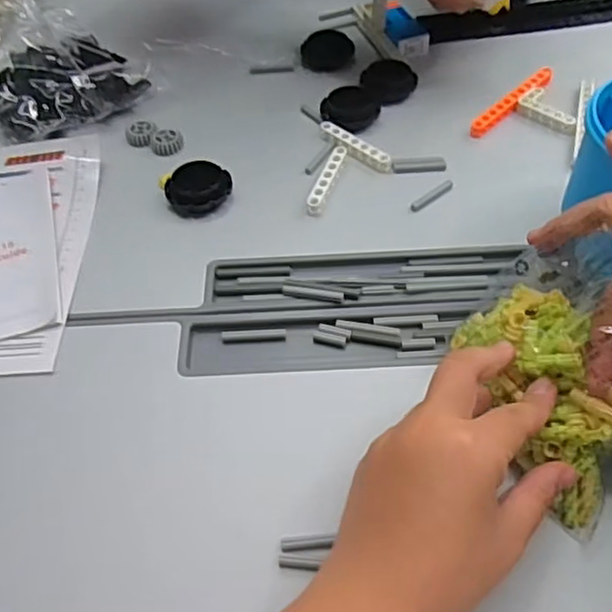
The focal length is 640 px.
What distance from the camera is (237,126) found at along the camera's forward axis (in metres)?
0.515

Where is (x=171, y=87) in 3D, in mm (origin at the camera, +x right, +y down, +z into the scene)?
(-113, -183, 535)

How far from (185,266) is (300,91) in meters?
0.209

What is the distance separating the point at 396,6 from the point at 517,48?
0.117 meters

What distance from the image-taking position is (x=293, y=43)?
0.575 m

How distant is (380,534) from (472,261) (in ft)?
0.732

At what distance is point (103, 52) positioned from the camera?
55.0 centimetres

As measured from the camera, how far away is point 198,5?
63.2 centimetres

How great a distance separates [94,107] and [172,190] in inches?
4.54

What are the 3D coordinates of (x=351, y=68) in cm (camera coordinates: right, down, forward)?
(4.1, -21.1, 56.7)

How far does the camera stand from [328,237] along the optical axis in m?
0.446

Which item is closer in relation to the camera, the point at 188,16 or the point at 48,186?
the point at 48,186

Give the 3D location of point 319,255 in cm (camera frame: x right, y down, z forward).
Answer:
(0.9, -3.5, 43.8)

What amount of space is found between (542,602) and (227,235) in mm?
290

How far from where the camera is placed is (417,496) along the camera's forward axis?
0.825 ft

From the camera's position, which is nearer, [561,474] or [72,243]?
[561,474]

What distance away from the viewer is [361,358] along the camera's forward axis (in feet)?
1.259

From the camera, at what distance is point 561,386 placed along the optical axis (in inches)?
12.03

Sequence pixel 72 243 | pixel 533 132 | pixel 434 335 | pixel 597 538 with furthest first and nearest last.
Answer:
1. pixel 533 132
2. pixel 72 243
3. pixel 434 335
4. pixel 597 538

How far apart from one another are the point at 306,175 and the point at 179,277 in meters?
0.128

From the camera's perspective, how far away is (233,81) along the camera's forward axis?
1.803 feet

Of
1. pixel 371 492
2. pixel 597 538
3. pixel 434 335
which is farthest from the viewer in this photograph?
pixel 434 335

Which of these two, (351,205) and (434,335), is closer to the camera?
(434,335)
